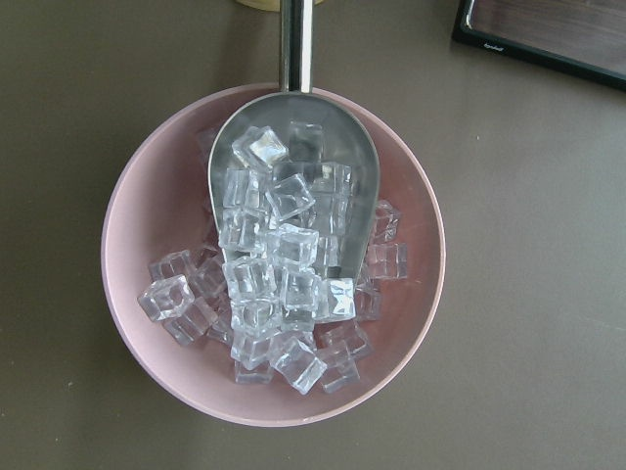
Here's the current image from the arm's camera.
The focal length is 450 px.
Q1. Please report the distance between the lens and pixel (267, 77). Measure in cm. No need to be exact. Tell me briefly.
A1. The depth is 36 centimetres.

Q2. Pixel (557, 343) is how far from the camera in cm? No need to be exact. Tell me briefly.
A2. I'd say 37 centimetres.

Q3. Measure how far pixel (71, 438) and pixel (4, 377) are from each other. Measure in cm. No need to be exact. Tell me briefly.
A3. Close to 7 centimetres.

